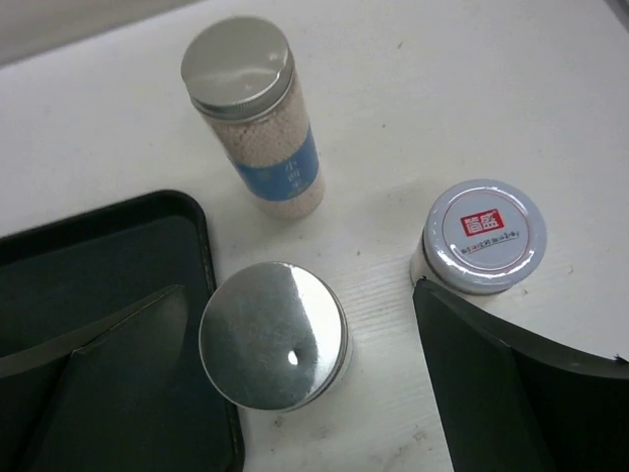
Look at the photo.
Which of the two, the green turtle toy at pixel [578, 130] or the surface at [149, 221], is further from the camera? I don't see the green turtle toy anywhere in the frame.
Find a silver-capped bottle. Give the pixel, then the depth in cm. [275, 336], 15.3 centimetres
Compare the surface at [453, 175] with the surface at [95, 353]: which one is closer to the camera? The surface at [95, 353]
Estimate the distance from the camera to the surface at [484, 82]. 35.2 centimetres
